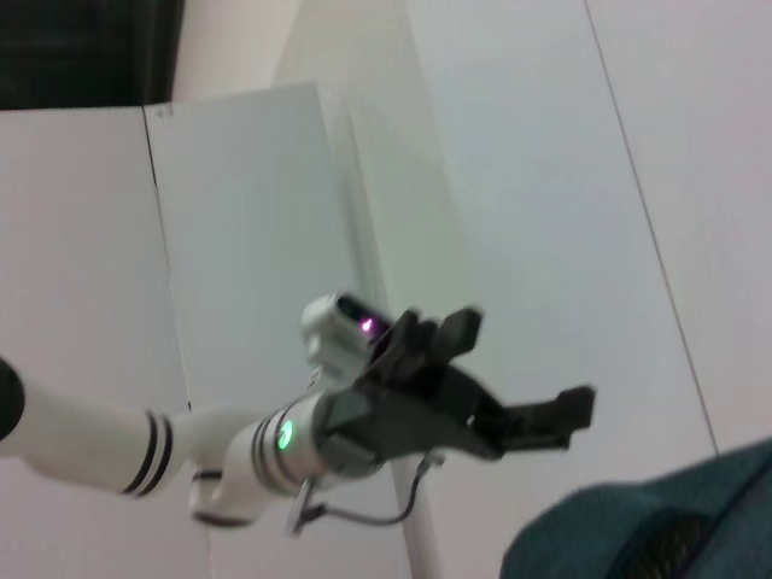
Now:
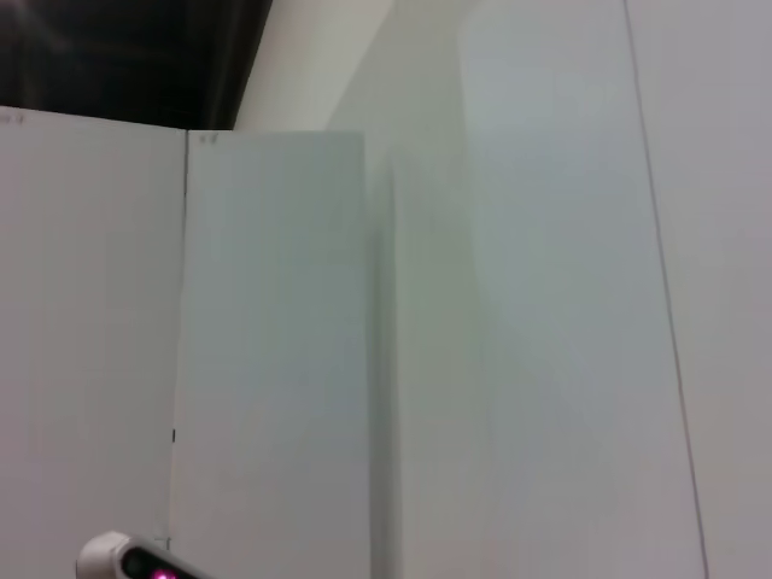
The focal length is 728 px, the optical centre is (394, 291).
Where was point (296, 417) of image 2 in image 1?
[300, 365]
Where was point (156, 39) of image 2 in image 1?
[77, 23]
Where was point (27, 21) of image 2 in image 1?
out of view
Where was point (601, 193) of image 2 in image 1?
[561, 101]
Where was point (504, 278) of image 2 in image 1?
[481, 196]
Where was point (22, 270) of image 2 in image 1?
[9, 268]
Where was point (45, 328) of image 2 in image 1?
[43, 320]
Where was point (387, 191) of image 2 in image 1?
[350, 137]
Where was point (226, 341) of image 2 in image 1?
[220, 305]
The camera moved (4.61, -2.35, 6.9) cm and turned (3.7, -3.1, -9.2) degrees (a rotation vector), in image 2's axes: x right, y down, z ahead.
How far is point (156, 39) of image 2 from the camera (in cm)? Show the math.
In image 1: (77, 23)
Lens distortion: small
Without the rotation = (77, 23) rotated by (-3.7, 3.1, 9.2) degrees = (170, 38)
Shift in x = 170 - 156 = 14 px
Pixels from centre = 170 - 394 = -224 px
Depth = (focal length · move right - pixels from centre · move ahead) / shift = (728 · 4.61 - (-224) · 6.9) / 14 = (3356.08 - (-1545.6)) / 14 = 4901.68 / 14 = 350.1 cm
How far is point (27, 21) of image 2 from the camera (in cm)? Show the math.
In image 1: out of view, so can't triangulate
Estimated depth ≈ 341.3 cm
